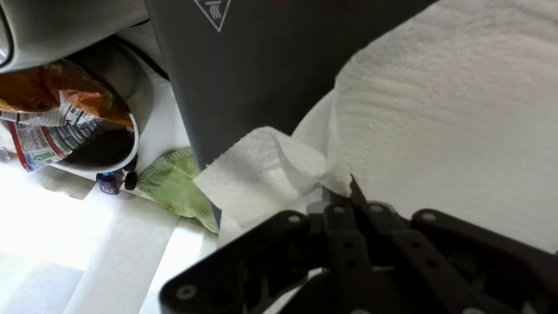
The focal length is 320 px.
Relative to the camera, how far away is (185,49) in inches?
6.01

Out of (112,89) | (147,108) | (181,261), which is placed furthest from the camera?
(181,261)

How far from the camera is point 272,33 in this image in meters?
0.143

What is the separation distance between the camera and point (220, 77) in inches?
6.30

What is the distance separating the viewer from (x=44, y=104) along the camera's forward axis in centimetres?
25.6

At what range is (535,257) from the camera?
0.320 feet

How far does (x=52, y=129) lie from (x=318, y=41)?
31.8cm

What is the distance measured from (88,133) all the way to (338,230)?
1.121 ft

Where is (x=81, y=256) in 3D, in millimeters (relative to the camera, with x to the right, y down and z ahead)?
(-285, 140, 458)

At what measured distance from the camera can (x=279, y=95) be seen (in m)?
0.163

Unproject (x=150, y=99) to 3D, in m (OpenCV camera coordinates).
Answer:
(-0.161, -0.073, 0.394)

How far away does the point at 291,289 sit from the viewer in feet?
0.384

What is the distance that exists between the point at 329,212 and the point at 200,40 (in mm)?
98

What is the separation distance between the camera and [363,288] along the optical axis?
0.253 feet

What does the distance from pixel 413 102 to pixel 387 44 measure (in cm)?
2.9

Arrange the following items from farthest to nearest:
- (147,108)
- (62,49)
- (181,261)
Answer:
(181,261) → (147,108) → (62,49)

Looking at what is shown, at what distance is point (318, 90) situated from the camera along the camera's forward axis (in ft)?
0.522

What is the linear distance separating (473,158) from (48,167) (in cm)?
58.0

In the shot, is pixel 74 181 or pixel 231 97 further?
pixel 74 181

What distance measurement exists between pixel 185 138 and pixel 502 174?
378mm

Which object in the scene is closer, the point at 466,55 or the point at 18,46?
the point at 466,55

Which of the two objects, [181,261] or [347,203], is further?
[181,261]

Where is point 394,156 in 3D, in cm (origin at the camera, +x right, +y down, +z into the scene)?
(5.7, -0.1, 16.1)
